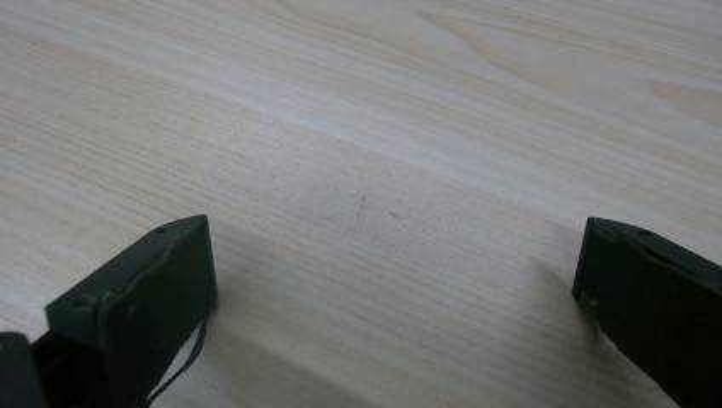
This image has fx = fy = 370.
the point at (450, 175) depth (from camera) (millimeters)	130
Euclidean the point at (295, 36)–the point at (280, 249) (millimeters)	99
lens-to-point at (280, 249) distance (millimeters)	118
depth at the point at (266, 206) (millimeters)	125
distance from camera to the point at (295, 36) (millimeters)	162
